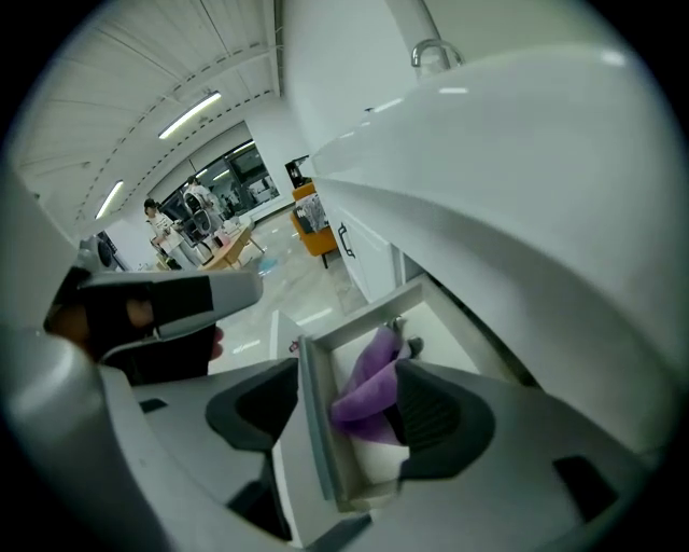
distance from the purple cloth at 365,388 to the point at 418,232? Report lengths in centimeters. A rough figure will do. Format: JSON
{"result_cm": 17}
How far does the point at 418,232 lie from the point of view of this shot? Report lengths in centimeters. A rough figure will do. Format: JSON
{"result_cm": 14}
Distance from camera: which is greater, the point at 308,319 or the point at 405,256? Format: JSON
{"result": "point at 308,319"}
How far does the camera sit from the purple cloth at 365,388? Report lengths in centimeters. A rough figure will do. Format: JSON
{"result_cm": 16}
